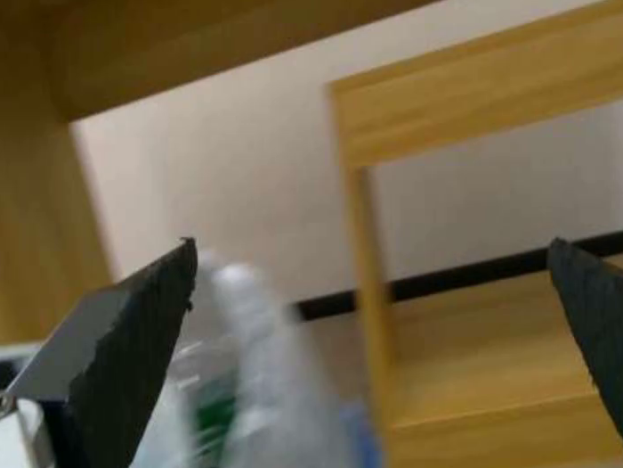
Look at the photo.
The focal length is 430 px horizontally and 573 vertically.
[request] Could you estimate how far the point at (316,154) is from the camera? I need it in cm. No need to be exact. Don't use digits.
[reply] One hundred twenty-six centimetres.
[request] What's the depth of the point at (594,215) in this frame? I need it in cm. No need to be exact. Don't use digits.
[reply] One hundred thirteen centimetres.
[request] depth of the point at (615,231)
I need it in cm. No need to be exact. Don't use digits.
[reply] One hundred thirteen centimetres.
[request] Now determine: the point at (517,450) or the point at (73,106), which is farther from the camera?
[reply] The point at (73,106).
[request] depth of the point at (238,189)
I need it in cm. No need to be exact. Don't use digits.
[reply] One hundred thirty-two centimetres.
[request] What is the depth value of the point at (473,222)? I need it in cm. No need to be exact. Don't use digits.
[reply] One hundred twenty centimetres.
